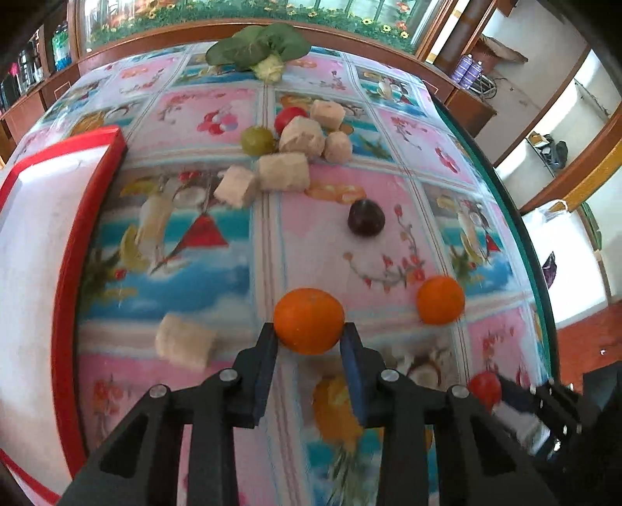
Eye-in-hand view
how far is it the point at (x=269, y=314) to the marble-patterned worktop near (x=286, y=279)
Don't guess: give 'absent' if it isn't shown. absent
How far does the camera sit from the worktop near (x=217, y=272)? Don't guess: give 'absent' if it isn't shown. 13.4 centimeters.
